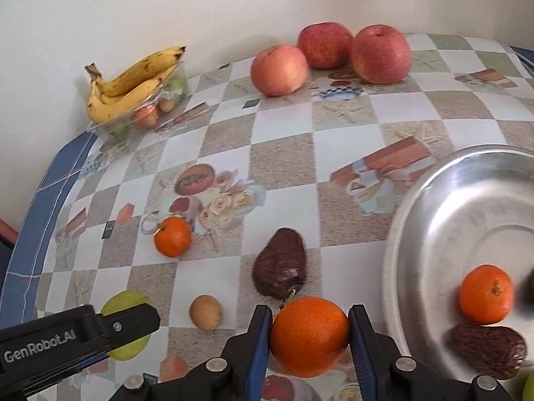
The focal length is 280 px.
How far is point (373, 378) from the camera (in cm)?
7.3
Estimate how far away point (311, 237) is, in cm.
21.8
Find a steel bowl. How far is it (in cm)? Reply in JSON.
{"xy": [506, 208], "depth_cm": 18.9}
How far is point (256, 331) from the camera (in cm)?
9.7
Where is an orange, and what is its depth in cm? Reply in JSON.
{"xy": [309, 338], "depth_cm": 10.4}
